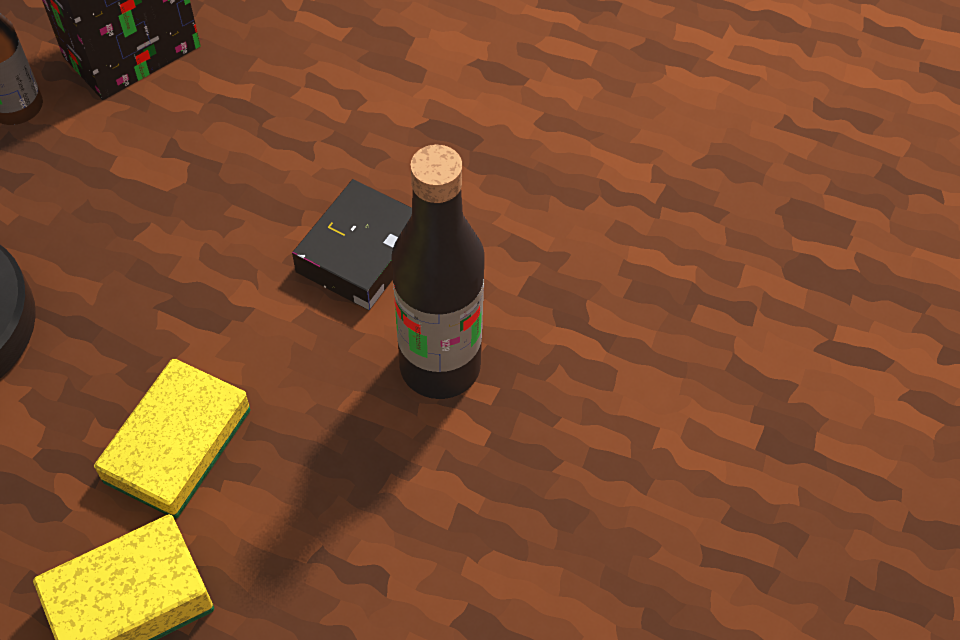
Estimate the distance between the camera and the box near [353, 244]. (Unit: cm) 95.3cm.
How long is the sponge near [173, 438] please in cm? 9.9cm.
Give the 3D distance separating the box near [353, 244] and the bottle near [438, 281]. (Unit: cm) 17.8cm.
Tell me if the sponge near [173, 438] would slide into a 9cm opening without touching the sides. Yes.
